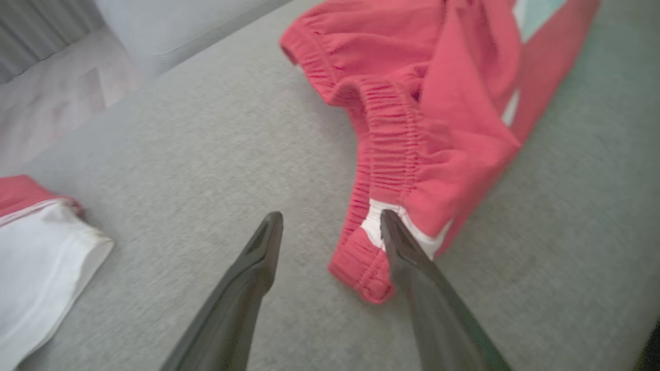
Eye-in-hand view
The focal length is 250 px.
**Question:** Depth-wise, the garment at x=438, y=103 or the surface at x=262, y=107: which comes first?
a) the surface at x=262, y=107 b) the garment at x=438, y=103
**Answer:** b

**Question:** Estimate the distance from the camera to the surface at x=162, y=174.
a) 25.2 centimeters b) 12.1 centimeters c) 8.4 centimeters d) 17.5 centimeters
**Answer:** d

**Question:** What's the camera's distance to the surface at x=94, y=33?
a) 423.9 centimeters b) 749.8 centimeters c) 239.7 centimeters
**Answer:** c

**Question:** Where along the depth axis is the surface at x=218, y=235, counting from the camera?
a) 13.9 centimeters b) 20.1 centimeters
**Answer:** a

